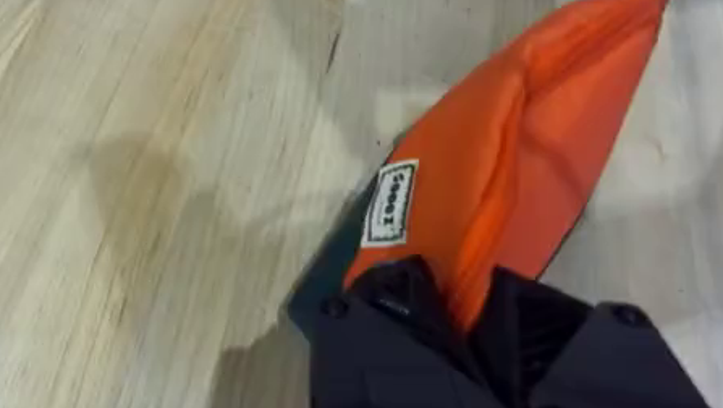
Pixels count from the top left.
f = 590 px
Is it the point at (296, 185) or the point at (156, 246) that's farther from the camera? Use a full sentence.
For the point at (296, 185) versus the point at (156, 246), the deeper object is the point at (296, 185).
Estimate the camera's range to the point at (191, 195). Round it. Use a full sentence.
The photo places the point at (191, 195) at a depth of 0.25 m.
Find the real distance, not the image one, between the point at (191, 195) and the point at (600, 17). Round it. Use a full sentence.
The straight-line distance between the point at (191, 195) and the point at (600, 17) is 0.18 m.
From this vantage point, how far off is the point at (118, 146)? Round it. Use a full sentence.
The point at (118, 146) has a depth from the camera of 0.25 m.
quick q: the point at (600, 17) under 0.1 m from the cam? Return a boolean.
False
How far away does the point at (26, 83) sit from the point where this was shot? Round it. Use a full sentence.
In this image, the depth of the point at (26, 83) is roughly 0.24 m.
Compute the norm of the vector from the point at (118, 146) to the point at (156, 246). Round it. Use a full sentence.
Taking depth into account, the point at (118, 146) and the point at (156, 246) are 0.05 m apart.
